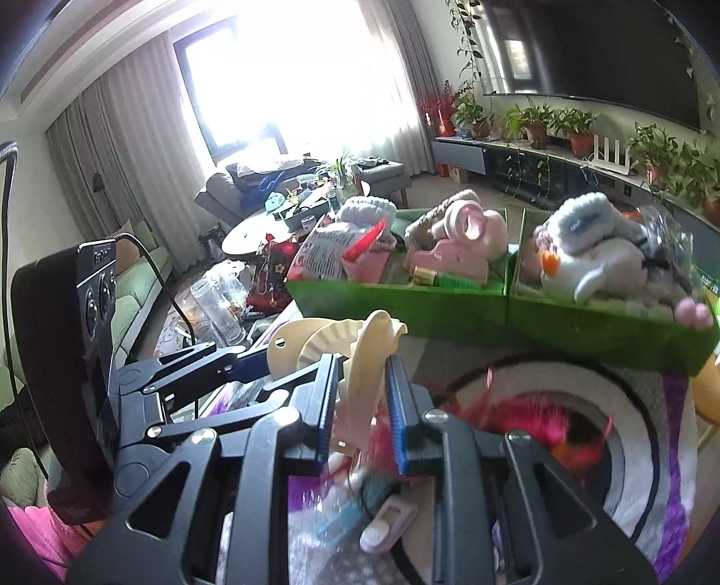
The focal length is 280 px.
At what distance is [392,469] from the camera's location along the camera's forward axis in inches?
6.63

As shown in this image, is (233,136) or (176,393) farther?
(233,136)

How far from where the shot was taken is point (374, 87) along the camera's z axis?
6.808 feet

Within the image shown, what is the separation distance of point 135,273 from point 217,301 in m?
1.693

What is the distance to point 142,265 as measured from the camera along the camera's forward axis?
174.5 centimetres

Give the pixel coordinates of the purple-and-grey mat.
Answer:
(648,428)

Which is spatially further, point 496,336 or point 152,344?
point 152,344

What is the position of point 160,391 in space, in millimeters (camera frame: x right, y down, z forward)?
(-105, 50, 110)

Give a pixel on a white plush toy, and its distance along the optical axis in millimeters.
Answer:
(585, 256), 205 millimeters

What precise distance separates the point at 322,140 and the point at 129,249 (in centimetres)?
203.2

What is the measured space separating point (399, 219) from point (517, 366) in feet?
0.946

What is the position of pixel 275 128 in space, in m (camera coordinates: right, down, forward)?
(-0.781, -1.522, 2.110)

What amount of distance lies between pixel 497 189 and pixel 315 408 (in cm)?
214.4

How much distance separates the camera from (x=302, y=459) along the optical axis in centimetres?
6.5

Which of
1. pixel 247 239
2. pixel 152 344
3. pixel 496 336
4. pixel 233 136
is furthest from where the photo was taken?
pixel 233 136

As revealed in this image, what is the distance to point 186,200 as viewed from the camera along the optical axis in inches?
81.40

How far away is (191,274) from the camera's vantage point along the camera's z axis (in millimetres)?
2255

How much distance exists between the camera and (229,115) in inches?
75.01

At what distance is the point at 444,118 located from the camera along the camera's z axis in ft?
6.274
